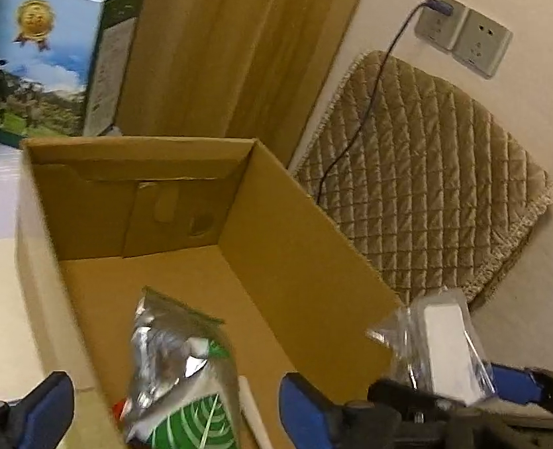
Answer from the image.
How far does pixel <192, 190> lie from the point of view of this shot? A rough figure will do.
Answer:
0.44 meters.
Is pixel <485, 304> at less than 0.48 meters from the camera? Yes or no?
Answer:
No.
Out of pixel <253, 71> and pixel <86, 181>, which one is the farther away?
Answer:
Pixel <253, 71>.
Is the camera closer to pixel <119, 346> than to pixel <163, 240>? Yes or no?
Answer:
Yes.
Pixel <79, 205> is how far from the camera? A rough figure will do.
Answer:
0.38 meters.
